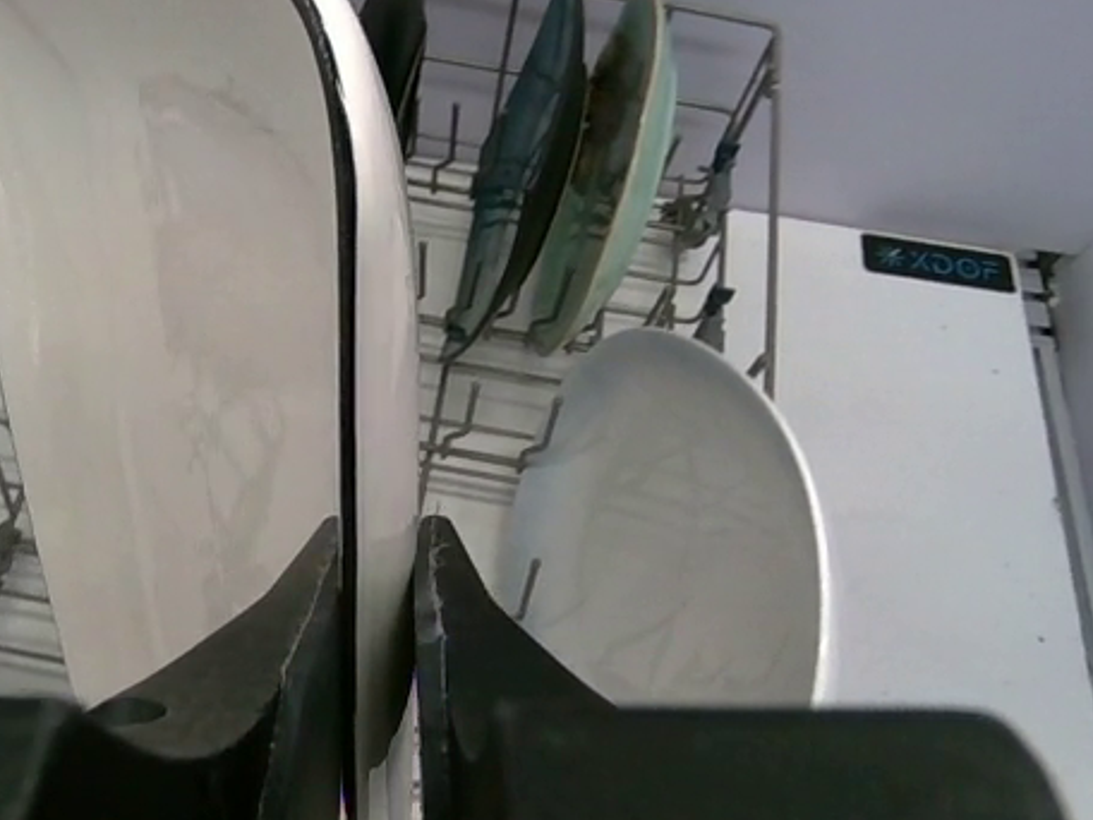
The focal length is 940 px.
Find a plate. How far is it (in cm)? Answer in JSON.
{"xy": [631, 97], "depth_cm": 43.0}
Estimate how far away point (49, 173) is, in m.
0.19
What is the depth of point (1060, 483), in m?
0.61
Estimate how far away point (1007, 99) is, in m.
0.57
